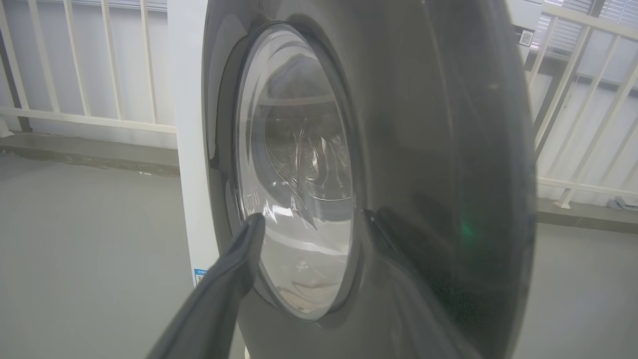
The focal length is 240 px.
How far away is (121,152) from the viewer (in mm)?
1369

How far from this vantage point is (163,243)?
849mm

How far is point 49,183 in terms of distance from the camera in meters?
1.107

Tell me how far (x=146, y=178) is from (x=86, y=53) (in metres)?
0.697

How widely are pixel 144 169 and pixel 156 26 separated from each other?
726mm

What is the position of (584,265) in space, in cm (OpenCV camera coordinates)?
(121.1, 33.6, 106.0)

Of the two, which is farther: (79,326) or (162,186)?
(162,186)

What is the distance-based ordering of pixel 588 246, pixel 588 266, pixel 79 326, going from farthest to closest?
pixel 588 246 → pixel 588 266 → pixel 79 326

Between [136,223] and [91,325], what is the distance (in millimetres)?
459

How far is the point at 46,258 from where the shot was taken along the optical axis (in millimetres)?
711

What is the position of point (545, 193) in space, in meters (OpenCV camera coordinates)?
(1.414, 0.011, 1.492)

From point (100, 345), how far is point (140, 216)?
57.5 cm

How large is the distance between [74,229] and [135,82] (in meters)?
0.812

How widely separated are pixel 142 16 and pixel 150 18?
0.031 m

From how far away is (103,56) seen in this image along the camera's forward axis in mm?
1184

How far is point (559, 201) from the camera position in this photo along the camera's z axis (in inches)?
58.21

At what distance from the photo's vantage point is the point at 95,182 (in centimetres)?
117.9

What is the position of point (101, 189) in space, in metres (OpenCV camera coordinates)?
(-1.026, -0.010, 1.126)

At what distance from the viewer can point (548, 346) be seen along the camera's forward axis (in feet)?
2.163

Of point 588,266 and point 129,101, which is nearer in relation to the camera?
point 588,266

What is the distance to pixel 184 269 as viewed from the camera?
29.71 inches

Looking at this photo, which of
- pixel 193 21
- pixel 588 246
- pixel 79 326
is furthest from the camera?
pixel 588 246

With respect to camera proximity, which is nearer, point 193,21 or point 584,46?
point 193,21
